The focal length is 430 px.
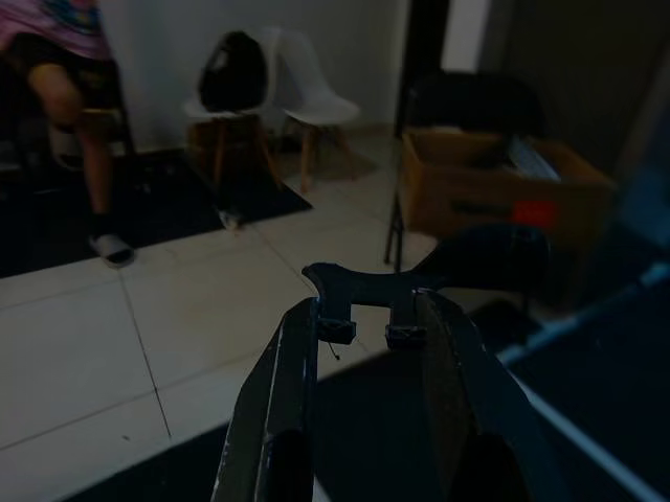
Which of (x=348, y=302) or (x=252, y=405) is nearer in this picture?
(x=252, y=405)

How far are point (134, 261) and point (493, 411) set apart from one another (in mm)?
1642

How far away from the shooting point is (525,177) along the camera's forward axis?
0.927 m

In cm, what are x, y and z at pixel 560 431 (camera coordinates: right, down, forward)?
(52.9, 43.8, 99.7)

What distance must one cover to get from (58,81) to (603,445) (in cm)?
172.8

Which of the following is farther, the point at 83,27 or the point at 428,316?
the point at 83,27

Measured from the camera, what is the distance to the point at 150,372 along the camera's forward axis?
1.124 metres

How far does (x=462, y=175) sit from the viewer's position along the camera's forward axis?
93.5cm

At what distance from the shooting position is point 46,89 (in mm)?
1236

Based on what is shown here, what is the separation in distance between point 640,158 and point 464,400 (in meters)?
1.296

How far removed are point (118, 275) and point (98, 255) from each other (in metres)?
0.166

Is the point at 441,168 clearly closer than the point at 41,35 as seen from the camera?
Yes

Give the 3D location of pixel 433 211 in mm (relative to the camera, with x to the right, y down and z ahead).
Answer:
(227, -75, 982)

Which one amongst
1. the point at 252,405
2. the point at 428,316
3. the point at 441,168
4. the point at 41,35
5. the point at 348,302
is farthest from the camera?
the point at 41,35

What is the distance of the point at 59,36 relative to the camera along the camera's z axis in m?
1.350

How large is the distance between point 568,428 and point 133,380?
42.59 inches

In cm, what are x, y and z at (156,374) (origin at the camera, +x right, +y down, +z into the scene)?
(-46.8, 34.2, 111.9)

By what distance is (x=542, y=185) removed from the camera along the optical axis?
3.063 feet

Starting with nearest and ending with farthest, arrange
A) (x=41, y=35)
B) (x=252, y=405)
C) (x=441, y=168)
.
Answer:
(x=252, y=405)
(x=441, y=168)
(x=41, y=35)

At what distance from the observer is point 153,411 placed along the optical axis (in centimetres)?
103.2

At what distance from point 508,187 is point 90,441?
3.596 ft

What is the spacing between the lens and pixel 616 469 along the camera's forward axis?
3.047ft

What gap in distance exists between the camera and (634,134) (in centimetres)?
109.5
